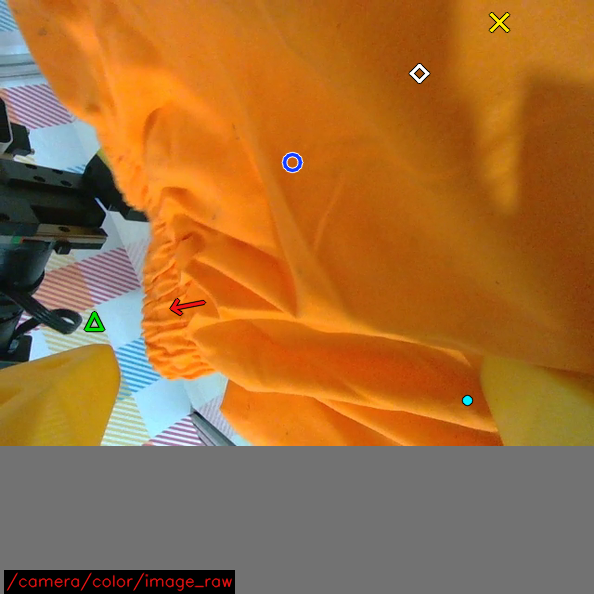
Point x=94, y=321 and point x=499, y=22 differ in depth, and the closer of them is point x=499, y=22.
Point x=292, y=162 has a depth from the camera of 4.3 in.
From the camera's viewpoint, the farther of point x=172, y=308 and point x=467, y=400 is point x=172, y=308.
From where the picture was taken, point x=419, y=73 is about 3.2 in away.
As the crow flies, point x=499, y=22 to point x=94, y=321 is 29.0 in.
